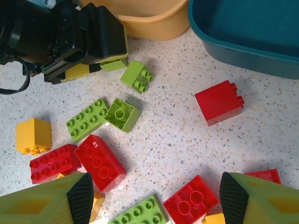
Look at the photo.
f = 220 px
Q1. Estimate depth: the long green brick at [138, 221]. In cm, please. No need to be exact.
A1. 24 centimeters

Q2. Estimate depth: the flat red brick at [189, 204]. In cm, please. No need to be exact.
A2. 22 centimeters

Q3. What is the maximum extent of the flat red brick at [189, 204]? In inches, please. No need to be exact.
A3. 2 inches

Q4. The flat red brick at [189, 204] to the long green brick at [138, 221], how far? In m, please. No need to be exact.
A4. 0.06 meters

